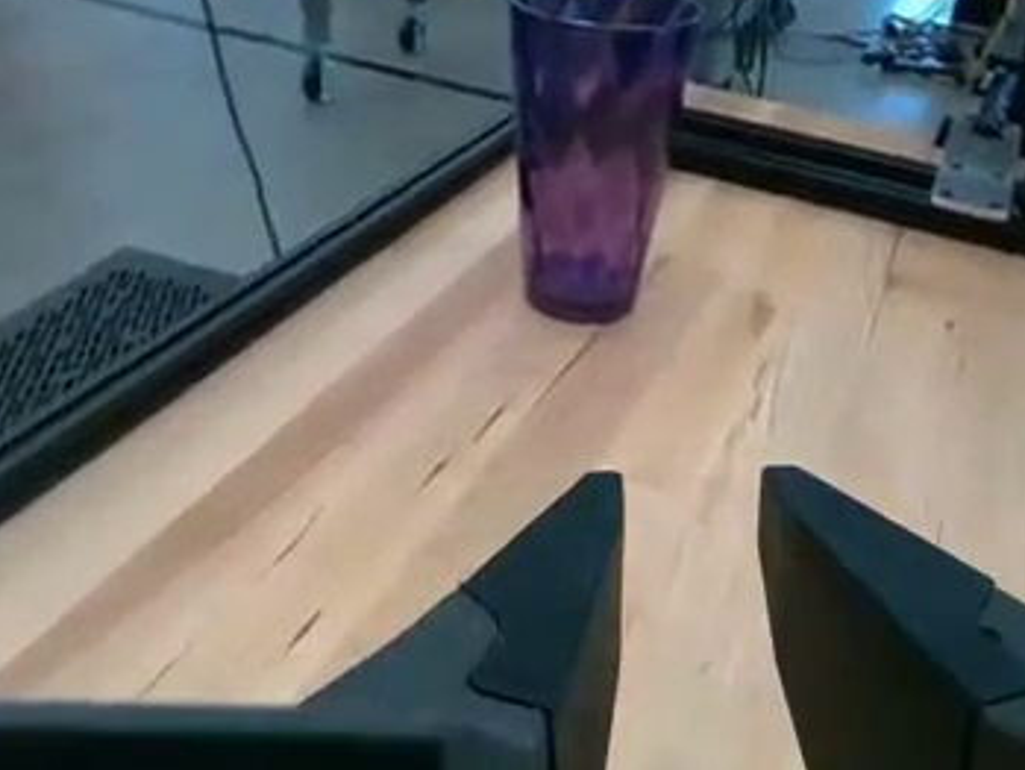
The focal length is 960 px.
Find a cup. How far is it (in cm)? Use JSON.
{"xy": [606, 33], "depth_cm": 40.8}
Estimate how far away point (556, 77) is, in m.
0.425
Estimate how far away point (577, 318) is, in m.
0.499
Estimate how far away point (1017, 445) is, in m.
0.450
